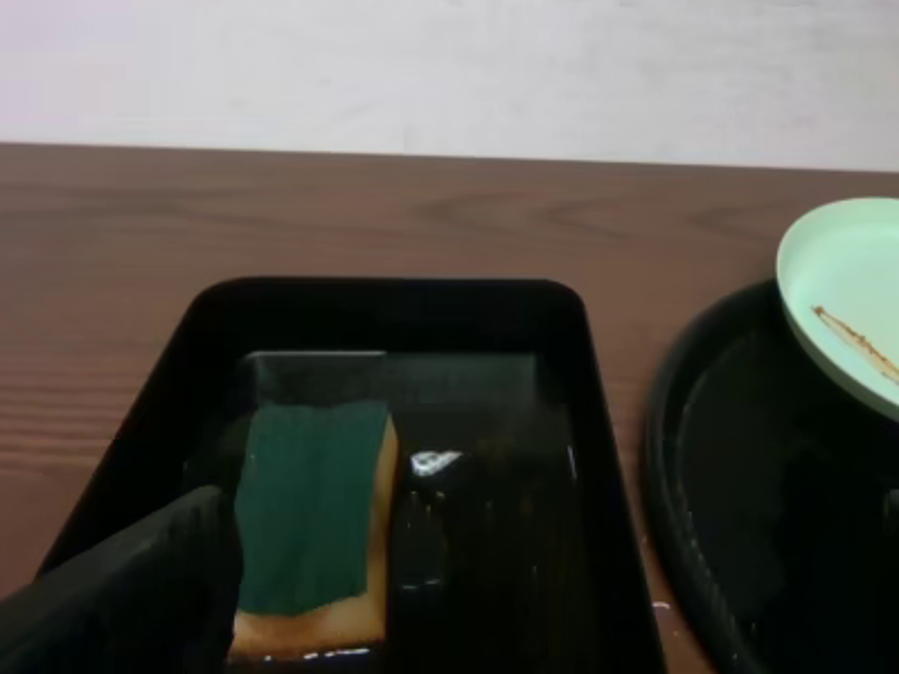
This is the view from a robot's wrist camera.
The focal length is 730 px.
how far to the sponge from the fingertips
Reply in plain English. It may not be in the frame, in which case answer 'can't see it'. The gap from the gripper tips to the sponge is around 18.8 cm.
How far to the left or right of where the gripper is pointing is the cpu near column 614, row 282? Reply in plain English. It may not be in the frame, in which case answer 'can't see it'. can't see it
